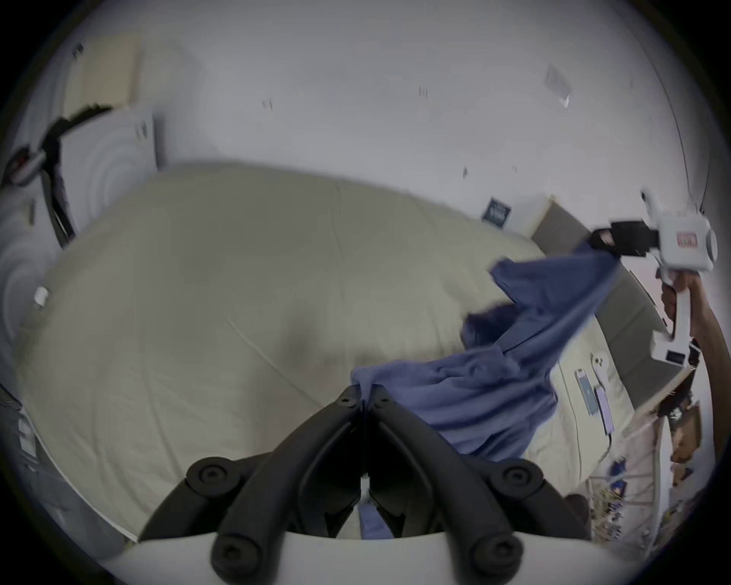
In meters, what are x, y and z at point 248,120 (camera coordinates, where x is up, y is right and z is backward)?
(0.808, -0.546, -0.699)

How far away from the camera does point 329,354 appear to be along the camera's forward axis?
1.046ft

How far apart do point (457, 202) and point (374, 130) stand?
552mm

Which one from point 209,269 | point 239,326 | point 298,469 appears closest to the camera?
point 298,469

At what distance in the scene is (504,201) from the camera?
986 mm

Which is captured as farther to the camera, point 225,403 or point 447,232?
point 447,232

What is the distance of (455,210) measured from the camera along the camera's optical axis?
1.044 meters

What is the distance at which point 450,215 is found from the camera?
3.437ft

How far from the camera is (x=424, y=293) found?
486 millimetres

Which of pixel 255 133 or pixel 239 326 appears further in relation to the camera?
pixel 255 133

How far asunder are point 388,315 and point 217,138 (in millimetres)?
1171

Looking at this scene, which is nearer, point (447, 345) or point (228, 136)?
point (447, 345)

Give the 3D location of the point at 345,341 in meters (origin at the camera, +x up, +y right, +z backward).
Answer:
(-0.078, -0.032, -0.343)

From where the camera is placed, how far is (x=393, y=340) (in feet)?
1.206

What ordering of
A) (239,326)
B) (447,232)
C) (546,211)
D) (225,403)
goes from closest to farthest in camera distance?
(225,403) < (239,326) < (447,232) < (546,211)

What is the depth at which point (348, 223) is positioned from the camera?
0.659 metres

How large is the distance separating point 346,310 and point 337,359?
10.3 cm

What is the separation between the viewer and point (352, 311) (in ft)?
1.286

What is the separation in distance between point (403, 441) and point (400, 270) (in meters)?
0.486

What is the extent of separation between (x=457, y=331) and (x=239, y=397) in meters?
0.409

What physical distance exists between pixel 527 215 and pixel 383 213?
962 mm

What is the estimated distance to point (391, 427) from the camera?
7.2 cm

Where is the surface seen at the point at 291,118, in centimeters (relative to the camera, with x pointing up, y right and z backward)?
(78.2, -33.2, -72.5)
